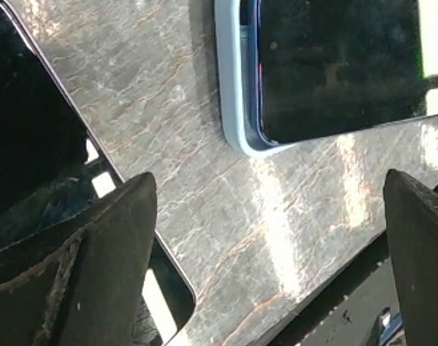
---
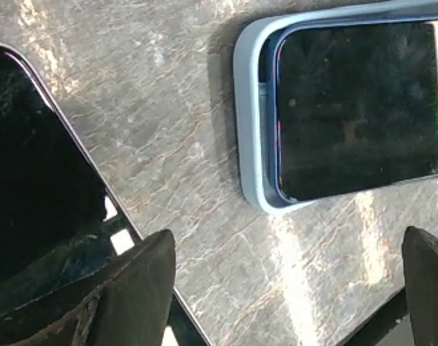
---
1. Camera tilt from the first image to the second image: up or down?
Up.
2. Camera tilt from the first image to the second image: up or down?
Up.
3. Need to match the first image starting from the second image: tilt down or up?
Down.
